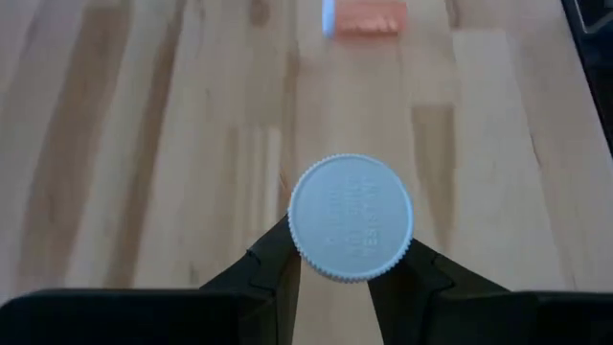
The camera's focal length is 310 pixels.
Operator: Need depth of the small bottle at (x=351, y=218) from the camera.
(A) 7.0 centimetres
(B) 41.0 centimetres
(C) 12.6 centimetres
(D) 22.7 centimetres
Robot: A
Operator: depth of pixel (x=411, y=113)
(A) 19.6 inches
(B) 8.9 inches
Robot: B
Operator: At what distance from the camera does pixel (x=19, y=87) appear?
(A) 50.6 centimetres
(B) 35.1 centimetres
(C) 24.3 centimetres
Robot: C
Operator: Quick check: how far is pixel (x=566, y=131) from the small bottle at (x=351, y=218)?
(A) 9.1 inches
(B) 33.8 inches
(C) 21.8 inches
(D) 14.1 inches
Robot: A
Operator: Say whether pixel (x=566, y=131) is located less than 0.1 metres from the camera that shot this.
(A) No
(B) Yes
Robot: A
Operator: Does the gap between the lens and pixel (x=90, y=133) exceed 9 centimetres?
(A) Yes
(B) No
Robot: A
